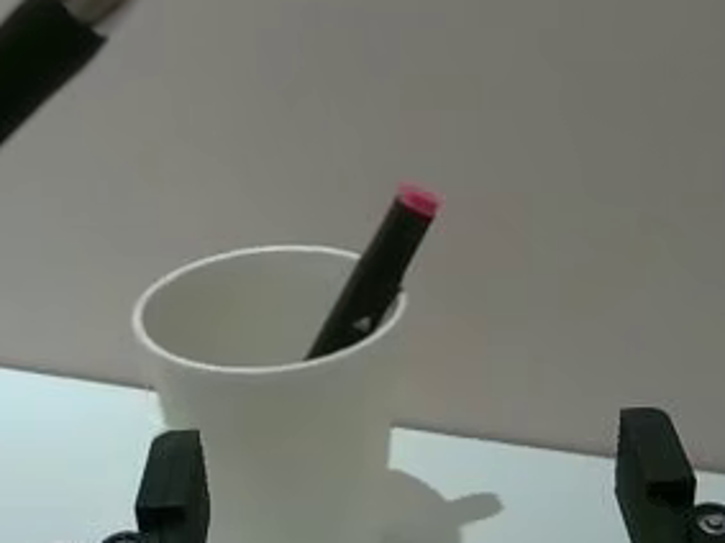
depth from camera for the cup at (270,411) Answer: 0.302 m
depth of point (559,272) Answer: 0.408 m
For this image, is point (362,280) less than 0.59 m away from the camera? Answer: yes
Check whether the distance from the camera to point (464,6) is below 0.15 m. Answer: no
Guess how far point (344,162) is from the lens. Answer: 0.418 m
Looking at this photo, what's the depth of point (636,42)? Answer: 0.358 m
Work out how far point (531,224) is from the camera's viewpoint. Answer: 0.403 m
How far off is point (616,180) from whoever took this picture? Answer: 0.384 m
